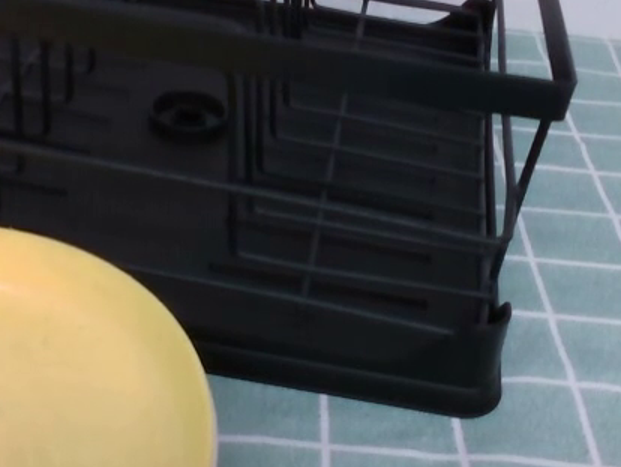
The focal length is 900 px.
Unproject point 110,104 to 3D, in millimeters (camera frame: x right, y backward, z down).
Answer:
(-97, -444, -62)

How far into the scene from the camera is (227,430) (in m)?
0.30

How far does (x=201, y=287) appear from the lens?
33.9 centimetres

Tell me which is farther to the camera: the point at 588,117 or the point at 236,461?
the point at 588,117

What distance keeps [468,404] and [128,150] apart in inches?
7.80

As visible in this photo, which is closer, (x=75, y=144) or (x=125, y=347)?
(x=125, y=347)

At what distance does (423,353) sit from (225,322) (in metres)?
0.07

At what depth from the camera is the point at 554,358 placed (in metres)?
0.34

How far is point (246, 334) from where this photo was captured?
0.32 meters

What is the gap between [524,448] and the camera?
30.8 centimetres

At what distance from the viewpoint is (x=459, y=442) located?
0.31 metres

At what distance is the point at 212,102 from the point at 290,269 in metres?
0.13

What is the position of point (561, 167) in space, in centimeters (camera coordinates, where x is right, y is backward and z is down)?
(12.7, -46.2, -3.3)

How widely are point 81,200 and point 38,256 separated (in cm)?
8.1

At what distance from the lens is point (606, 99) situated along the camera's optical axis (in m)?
0.52

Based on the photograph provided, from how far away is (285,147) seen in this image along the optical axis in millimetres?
435

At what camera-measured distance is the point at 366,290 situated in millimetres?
358

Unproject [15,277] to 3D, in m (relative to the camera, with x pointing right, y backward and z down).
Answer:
(-0.097, -0.300, 0.014)

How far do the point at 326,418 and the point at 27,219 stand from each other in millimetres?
149

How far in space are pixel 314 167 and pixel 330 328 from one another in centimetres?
11.8
